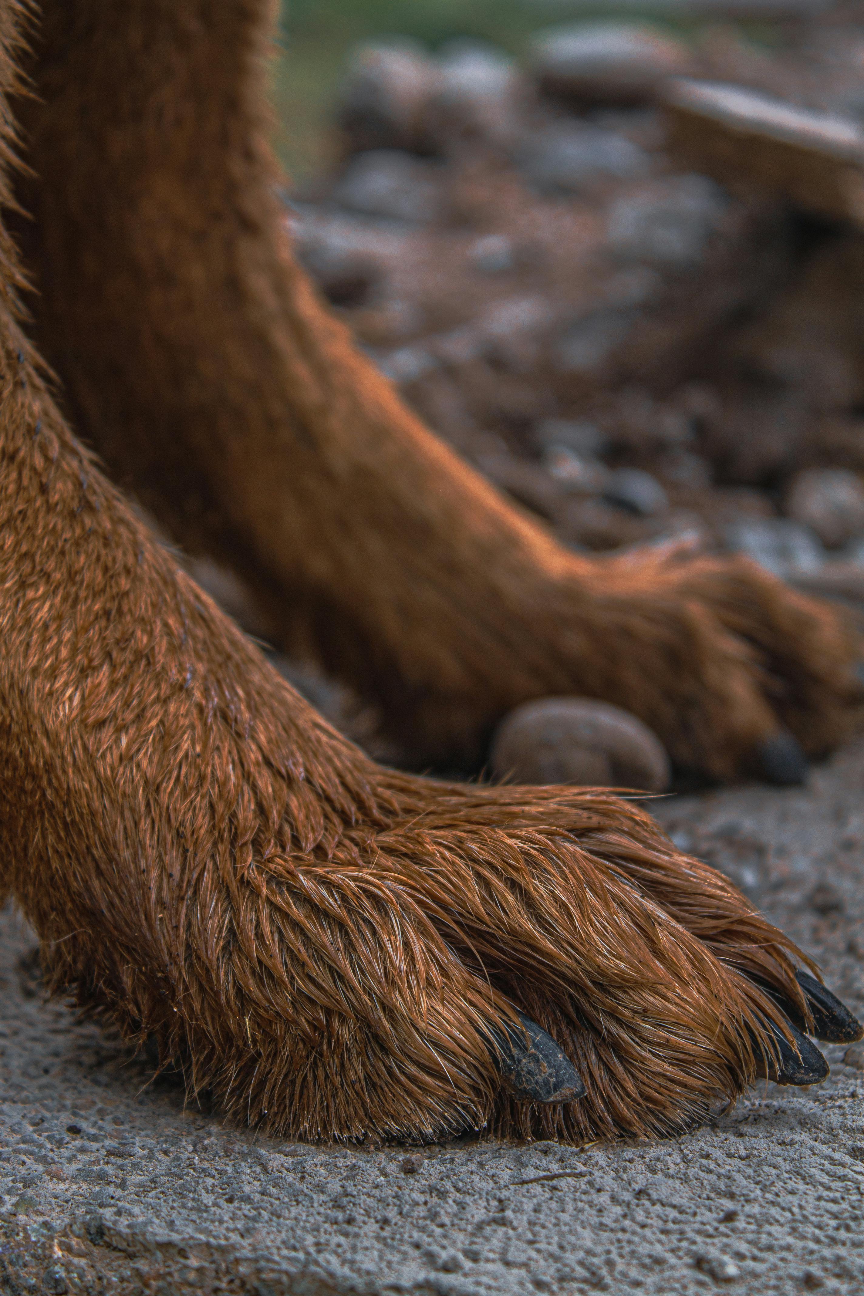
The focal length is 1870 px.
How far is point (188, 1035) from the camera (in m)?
0.24
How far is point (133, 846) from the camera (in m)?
0.25
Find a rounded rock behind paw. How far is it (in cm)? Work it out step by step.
Location: (578, 747)
Edge pixels: (494, 737), (667, 757)
Span in pixels = √((667 − 494)² + (757 − 737)²) = 174 px
Actual span ≈ 3.1 cm
Depth = focal length × actual span / span in pixels = 1870 × 3.1 / 174 = 33.3 cm
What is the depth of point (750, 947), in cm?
24.7
